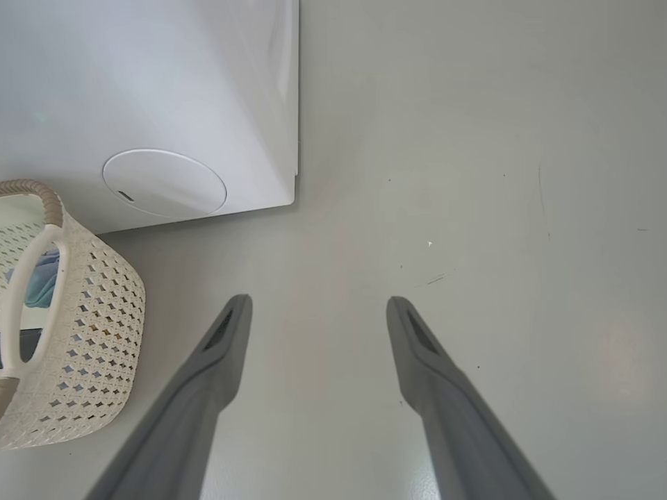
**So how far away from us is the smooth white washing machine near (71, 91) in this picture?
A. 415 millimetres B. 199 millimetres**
B

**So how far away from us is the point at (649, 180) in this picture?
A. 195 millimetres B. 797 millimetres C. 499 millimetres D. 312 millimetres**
D

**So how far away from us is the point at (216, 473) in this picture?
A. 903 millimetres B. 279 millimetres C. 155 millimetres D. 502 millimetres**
B

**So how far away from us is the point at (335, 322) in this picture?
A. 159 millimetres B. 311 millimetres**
B

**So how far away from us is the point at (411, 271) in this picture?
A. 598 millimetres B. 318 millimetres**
B

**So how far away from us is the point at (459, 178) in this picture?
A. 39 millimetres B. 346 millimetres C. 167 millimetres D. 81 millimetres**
B

